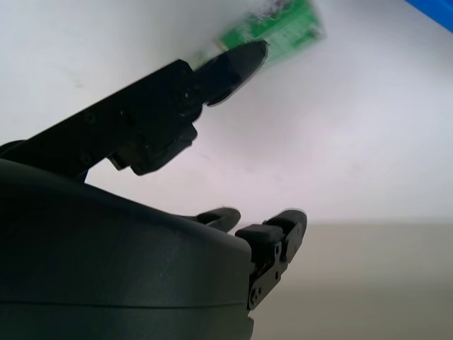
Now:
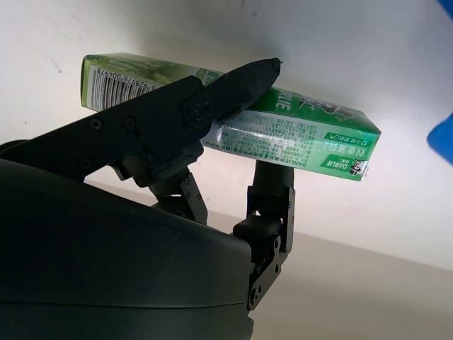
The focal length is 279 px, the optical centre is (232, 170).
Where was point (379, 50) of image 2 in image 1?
out of view
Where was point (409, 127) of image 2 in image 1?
[357, 48]
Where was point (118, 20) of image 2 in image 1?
[119, 13]
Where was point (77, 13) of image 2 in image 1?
[88, 17]
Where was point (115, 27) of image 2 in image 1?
[117, 20]
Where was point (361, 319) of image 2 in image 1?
[401, 297]
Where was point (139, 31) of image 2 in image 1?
[135, 18]
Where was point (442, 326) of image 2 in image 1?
out of view
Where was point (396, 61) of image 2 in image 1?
out of view
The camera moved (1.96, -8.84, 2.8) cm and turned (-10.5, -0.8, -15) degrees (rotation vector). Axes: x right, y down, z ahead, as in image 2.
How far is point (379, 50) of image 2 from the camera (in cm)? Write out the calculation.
In image 1: out of view, so can't triangulate
Depth ≈ 14.3 cm
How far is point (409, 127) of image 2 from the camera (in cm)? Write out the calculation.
In image 1: (357, 48)
Lens distortion: small
Corrected for the turn = (357, 48) rotated by (10.5, 0.8, 15) degrees = (411, 23)
Disparity in y = 23 - 127 = -104 px
Pixels from centre = 23 - 170 = -147 px
Depth = (focal length * move down - pixels from centre * move ahead) / disparity = (279 * (-8.84) - (-147) * 2.8) / (-104) = (-2466.36 - (-411.6)) / (-104) = -2054.76 / (-104) = 19.8 cm
